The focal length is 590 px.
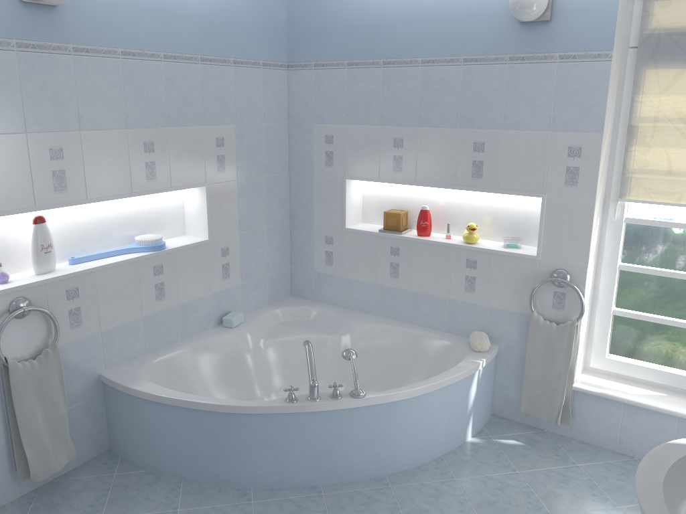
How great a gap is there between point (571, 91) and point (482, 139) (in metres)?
0.51

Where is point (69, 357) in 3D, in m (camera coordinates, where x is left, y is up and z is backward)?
(1.33, -0.49, -2.89)

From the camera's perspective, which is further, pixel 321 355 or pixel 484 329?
pixel 321 355

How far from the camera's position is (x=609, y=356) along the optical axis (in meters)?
3.29

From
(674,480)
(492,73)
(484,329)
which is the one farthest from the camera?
(484,329)

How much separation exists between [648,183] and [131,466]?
2980mm

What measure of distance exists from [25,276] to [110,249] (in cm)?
51

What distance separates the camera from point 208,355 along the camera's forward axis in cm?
348

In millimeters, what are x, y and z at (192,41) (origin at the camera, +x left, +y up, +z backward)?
(815, 1171, -3219)

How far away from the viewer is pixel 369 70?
11.6ft

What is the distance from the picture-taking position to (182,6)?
313cm

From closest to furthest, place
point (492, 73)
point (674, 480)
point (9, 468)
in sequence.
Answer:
point (674, 480)
point (9, 468)
point (492, 73)

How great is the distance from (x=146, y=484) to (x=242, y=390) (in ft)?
2.67

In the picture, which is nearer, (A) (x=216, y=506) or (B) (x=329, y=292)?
(A) (x=216, y=506)

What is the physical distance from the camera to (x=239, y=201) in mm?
3700

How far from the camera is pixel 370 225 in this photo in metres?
3.96

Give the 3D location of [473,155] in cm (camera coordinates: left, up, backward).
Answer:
(-72, 56, -329)

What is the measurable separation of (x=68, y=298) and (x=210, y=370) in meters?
0.95

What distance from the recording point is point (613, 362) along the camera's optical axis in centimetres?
327

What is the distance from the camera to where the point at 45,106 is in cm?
261

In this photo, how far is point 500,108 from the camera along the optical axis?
3.15 m

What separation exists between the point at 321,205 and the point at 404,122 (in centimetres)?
82

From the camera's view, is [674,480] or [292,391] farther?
[292,391]
